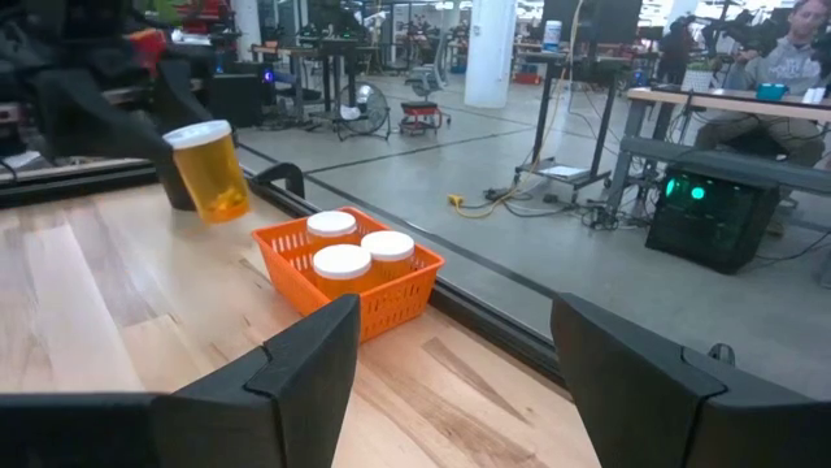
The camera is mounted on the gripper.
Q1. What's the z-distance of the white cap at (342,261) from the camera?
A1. Approximately 329 millimeters.

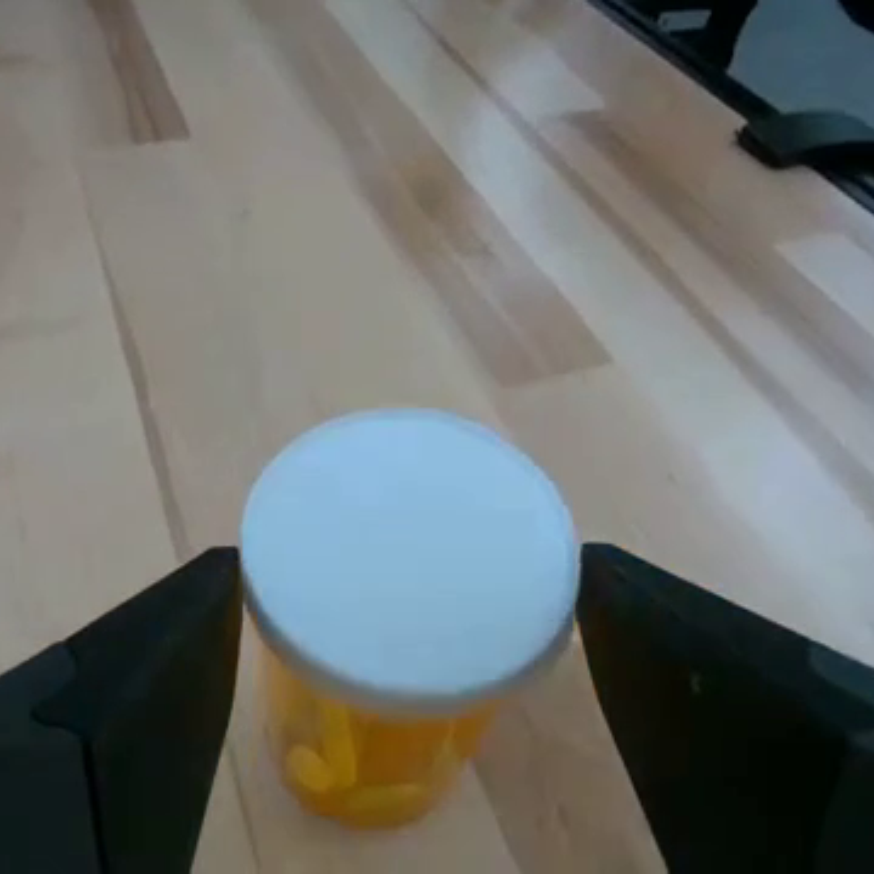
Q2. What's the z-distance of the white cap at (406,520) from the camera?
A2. Approximately 100 millimeters.

